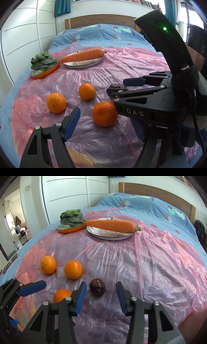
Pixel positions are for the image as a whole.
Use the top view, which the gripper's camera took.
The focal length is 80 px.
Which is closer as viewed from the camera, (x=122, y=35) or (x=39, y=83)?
(x=39, y=83)

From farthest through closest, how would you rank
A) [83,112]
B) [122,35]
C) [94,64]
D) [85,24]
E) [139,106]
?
[85,24], [122,35], [94,64], [83,112], [139,106]

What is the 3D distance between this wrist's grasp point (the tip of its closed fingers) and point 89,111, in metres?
0.034

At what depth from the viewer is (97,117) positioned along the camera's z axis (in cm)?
12.0

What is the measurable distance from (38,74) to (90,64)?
0.235 metres

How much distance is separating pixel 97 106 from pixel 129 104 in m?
0.066

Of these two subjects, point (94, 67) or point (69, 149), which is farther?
point (94, 67)

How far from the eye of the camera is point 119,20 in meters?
1.135

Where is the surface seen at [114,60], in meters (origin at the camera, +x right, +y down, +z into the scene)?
(0.040, -0.104, 0.296)

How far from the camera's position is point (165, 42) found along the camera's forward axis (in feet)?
0.126

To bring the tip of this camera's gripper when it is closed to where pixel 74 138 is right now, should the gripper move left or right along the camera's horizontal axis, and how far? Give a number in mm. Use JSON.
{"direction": "left", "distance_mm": 48}

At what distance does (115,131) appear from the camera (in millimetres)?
118

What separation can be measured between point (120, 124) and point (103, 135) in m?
0.036

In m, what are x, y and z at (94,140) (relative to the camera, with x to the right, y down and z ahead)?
(-0.015, 0.084, 0.106)

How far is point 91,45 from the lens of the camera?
562mm

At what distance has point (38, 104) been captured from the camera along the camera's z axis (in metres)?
0.143

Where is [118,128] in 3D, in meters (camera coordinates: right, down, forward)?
(0.026, 0.070, 0.122)

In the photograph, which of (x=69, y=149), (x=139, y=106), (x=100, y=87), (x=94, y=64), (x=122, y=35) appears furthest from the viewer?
(x=122, y=35)

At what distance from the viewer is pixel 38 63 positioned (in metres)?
0.243

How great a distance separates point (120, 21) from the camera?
1.134 metres

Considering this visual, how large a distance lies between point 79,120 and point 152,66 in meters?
0.301

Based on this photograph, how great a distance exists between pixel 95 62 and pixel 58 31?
172.7 centimetres

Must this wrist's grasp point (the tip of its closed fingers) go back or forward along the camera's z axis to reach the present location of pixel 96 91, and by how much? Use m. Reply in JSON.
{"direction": "forward", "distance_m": 0.055}

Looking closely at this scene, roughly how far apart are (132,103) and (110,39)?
3.128 ft

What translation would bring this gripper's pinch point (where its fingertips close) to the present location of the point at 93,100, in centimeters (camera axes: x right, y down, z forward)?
(-2.1, -0.6, 3.7)

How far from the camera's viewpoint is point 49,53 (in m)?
0.300
